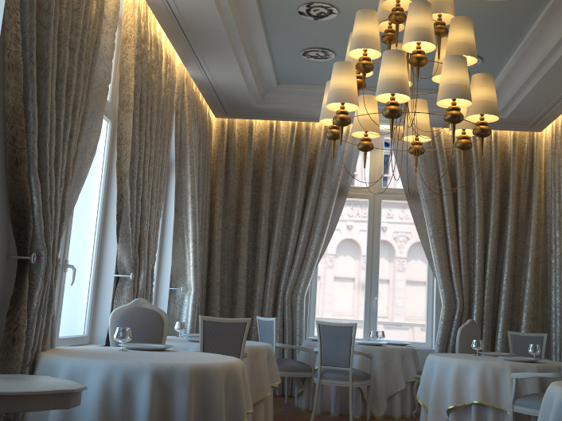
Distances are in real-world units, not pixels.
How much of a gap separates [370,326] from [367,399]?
97.6 inches

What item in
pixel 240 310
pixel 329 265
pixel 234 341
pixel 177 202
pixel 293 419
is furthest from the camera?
pixel 329 265

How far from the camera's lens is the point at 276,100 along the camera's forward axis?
10.0 meters

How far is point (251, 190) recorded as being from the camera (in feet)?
35.7

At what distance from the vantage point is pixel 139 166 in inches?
279

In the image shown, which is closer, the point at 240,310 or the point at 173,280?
the point at 173,280

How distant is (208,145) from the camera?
1055 centimetres

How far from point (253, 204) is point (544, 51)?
4.89 meters

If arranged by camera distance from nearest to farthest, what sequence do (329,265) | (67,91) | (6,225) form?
1. (6,225)
2. (67,91)
3. (329,265)

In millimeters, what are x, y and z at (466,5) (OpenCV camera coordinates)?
(1862, -2066, 6974)

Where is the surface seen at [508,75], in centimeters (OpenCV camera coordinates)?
(286, -170, 875)

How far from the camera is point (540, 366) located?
6.77 m

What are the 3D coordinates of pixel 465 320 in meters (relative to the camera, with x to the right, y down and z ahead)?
(2.63, 1.57, 10.11)

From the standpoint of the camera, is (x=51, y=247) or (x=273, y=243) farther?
(x=273, y=243)

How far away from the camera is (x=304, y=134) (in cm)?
1079

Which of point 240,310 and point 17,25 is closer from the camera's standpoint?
point 17,25

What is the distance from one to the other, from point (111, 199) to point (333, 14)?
301 centimetres

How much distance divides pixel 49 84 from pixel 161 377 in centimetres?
206

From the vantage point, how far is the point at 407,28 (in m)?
5.29

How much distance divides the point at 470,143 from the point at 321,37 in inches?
112

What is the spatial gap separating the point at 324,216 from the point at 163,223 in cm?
239

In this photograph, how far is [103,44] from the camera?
6098 millimetres

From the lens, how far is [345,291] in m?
17.2
